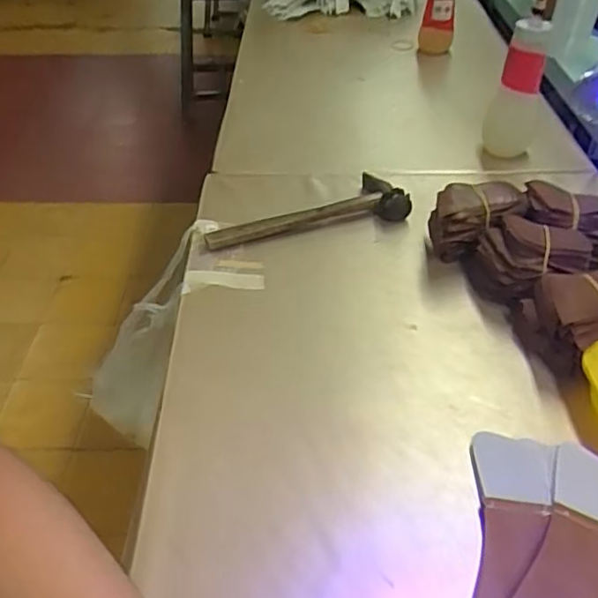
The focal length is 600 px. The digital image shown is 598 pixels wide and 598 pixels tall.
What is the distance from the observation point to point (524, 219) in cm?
62.4

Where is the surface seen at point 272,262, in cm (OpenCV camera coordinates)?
(-2.9, -4.0, 66.3)

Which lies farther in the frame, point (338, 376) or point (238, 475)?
point (338, 376)

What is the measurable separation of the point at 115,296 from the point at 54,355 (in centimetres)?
22.5

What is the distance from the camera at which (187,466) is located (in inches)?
19.50

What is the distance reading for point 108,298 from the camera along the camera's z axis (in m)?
1.620

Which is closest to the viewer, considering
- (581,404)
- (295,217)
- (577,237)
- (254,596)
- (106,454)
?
(254,596)

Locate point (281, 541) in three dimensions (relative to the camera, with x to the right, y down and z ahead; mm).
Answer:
(-12, 173, 431)

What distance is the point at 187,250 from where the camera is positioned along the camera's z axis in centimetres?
67.6

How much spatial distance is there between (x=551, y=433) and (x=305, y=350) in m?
0.225

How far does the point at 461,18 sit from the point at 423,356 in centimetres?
81.3

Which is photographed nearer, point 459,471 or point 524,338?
point 459,471

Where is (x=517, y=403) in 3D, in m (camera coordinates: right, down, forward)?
(0.188, 0.090, 0.517)

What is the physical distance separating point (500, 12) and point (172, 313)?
1.288 meters

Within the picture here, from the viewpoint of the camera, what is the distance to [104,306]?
5.260 feet

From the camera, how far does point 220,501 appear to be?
472mm

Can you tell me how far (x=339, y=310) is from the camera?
613 mm

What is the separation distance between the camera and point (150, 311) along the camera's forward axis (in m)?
0.641

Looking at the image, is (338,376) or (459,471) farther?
(338,376)

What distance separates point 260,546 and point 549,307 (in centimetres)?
32.3

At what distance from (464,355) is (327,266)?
17.8 cm

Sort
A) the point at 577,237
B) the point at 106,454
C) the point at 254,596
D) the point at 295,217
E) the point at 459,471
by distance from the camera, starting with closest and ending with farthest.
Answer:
the point at 254,596
the point at 459,471
the point at 577,237
the point at 295,217
the point at 106,454

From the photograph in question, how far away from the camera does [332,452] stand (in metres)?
0.495
